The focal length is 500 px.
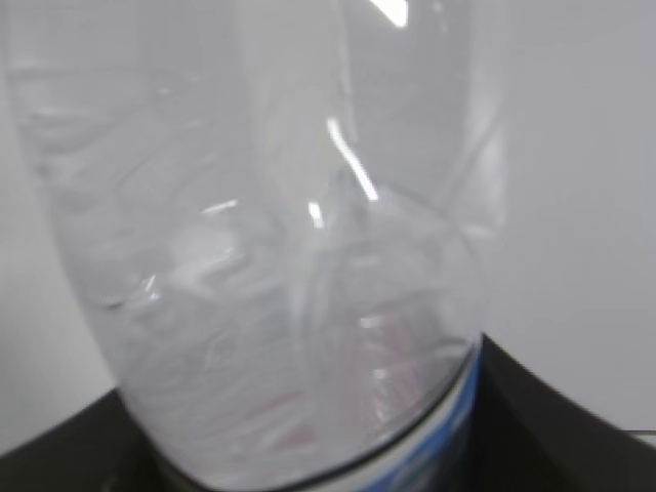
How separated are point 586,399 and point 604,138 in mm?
170

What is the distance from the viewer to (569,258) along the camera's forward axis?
1.114 feet

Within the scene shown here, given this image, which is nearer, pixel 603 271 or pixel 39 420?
pixel 39 420

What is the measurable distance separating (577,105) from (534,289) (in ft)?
0.428

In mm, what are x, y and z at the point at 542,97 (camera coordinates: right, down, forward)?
(146, -89, 349)

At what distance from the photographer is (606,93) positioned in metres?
0.334

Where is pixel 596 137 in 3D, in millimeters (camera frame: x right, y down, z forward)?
(179, -60, 343)

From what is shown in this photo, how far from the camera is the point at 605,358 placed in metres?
0.328

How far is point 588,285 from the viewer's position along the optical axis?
1.099 feet

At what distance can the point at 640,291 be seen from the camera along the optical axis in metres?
0.328

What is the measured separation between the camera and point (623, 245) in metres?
0.332

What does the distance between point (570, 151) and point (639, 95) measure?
0.054m

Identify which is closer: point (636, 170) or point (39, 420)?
point (39, 420)

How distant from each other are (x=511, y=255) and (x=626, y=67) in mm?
146

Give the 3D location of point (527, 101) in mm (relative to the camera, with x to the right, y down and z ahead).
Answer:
(134, -85, 344)

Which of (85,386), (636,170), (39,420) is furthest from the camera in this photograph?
(636,170)

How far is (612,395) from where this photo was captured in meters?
0.325

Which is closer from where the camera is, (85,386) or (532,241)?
(85,386)

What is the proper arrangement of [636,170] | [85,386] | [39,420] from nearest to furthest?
1. [39,420]
2. [85,386]
3. [636,170]

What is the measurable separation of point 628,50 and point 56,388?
392mm

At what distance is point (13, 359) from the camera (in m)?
0.210

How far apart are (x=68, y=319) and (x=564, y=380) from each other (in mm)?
297

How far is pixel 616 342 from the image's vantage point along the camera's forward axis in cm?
32.8
